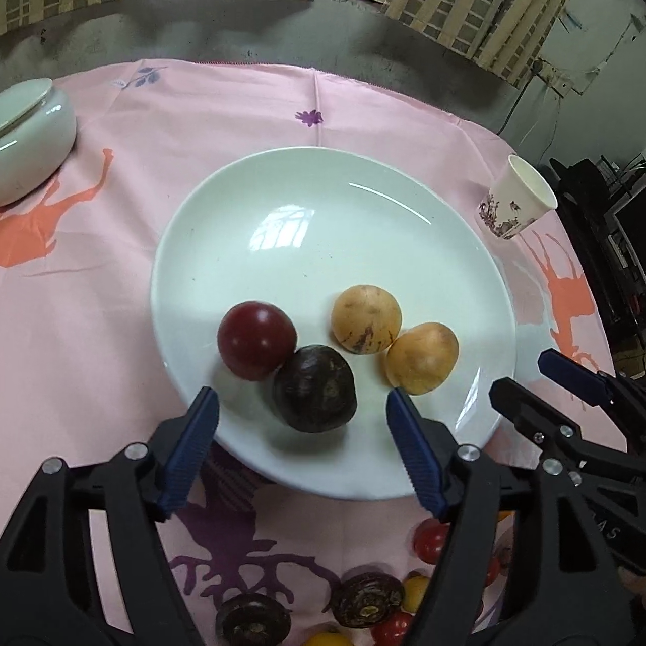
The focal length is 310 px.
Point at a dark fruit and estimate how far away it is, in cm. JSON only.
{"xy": [314, 387], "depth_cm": 14.2}
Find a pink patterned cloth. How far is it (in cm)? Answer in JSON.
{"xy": [53, 294], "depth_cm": 15.9}
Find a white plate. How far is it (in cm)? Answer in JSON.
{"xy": [285, 228], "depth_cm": 22.1}
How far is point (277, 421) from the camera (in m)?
0.159
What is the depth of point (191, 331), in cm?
16.1
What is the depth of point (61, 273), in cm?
16.6
